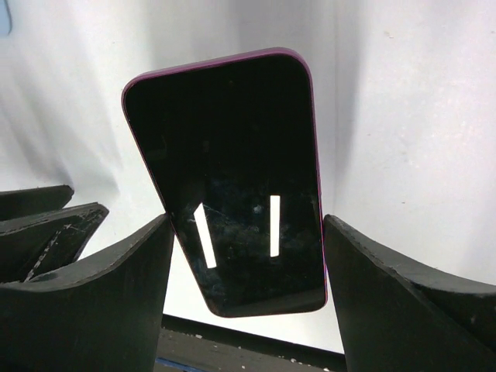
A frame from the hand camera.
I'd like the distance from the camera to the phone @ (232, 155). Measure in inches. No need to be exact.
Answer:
5in
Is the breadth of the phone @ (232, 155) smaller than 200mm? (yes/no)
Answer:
yes
